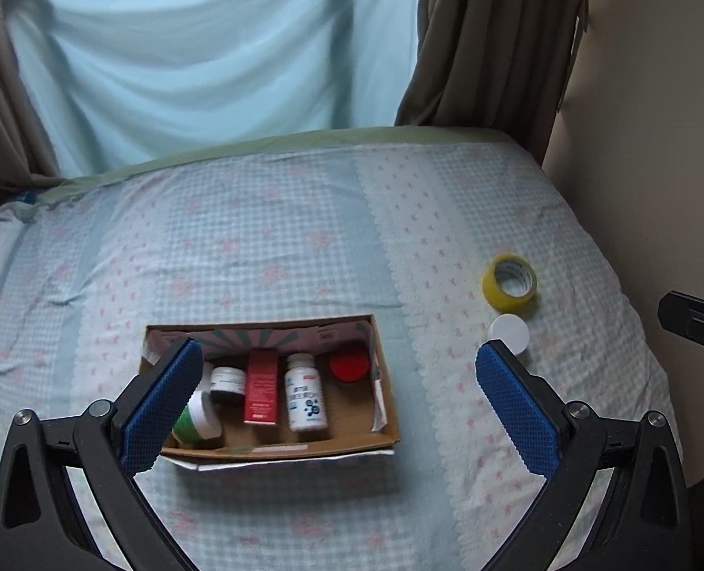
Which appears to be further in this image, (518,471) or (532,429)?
(518,471)

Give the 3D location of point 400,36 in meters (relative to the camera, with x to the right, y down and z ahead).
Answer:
(0.151, -0.721, 0.734)

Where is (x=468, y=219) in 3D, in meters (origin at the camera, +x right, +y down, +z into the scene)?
(0.236, -0.129, 0.612)

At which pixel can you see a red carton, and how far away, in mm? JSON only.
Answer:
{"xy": [262, 392], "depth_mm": 401}

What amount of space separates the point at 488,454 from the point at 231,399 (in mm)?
364

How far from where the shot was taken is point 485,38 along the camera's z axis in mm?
565

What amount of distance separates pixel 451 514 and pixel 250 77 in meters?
1.099

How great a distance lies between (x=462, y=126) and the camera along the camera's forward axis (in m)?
0.822

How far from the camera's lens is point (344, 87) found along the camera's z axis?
0.863 m

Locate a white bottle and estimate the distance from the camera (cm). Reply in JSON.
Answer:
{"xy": [305, 398], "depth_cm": 39.6}

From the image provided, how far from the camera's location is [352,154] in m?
0.699

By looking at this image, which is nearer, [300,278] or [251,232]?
[300,278]

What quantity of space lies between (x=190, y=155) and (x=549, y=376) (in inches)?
35.85

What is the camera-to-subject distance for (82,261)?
1.737 feet

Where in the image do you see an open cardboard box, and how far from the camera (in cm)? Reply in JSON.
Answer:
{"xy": [386, 400], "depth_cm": 35.5}

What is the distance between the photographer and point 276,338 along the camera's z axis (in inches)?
16.30

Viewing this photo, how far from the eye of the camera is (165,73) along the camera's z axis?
67.9cm

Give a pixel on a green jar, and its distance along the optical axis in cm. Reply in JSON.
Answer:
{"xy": [196, 419], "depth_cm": 34.7}

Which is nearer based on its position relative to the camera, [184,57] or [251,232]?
[251,232]

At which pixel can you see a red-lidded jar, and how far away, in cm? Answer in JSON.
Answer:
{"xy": [349, 369], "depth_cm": 42.3}

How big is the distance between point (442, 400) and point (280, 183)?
52.1 cm

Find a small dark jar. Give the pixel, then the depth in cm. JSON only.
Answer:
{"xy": [228, 384], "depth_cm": 39.1}

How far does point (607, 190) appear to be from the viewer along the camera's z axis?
65.1 centimetres
